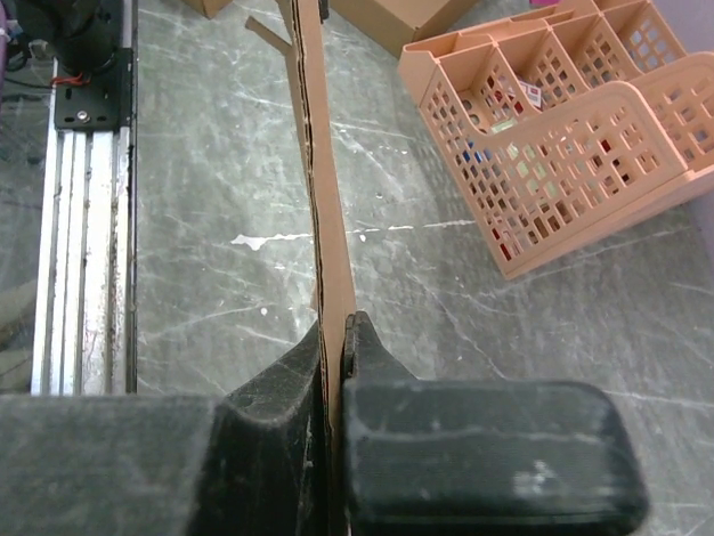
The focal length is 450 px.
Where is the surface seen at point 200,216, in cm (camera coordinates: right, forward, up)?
(-18.0, 51.8, 6.0)

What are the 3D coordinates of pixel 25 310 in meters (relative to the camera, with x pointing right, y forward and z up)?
(-0.345, 0.468, -0.045)

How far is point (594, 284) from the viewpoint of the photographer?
0.552 metres

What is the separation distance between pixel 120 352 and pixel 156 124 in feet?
0.891

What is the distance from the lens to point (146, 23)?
57.8 cm

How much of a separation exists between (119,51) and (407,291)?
461 mm

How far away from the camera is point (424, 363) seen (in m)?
0.502

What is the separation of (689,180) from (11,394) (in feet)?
2.004

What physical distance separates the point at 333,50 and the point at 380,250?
0.286 meters

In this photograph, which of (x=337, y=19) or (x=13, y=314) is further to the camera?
(x=337, y=19)

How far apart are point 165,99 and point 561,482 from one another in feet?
2.034

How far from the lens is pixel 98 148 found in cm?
52.5

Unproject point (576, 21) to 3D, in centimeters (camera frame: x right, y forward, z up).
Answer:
(27.7, 55.3, 31.2)

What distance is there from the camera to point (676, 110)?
0.351 m

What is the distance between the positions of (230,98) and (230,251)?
20.1 cm

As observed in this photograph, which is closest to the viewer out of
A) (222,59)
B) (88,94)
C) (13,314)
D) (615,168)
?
(615,168)

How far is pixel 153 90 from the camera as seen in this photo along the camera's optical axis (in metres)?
0.554

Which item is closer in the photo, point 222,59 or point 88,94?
point 88,94

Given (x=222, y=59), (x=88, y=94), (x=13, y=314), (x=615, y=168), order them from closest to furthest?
(x=615, y=168) < (x=13, y=314) < (x=88, y=94) < (x=222, y=59)

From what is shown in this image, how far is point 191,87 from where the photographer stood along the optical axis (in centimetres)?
56.0

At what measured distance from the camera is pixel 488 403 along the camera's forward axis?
34mm

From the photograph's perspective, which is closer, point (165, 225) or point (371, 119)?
point (165, 225)

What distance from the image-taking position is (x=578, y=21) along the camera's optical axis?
55.4cm
